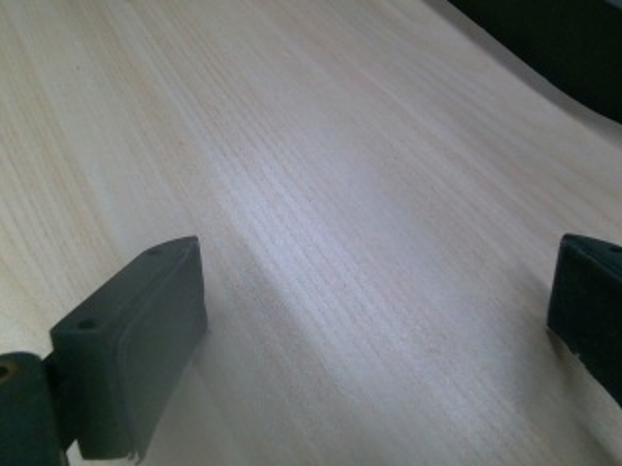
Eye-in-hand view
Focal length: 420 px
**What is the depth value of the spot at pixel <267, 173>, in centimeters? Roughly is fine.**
12 centimeters

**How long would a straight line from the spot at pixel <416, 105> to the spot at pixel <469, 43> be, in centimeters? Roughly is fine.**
4 centimeters

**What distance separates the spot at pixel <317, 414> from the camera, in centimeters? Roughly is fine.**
9 centimeters

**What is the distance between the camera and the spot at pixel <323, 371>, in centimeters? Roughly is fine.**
9 centimeters

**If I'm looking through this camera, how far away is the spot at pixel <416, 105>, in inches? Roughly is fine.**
5 inches

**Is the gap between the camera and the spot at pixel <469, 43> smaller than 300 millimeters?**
Yes

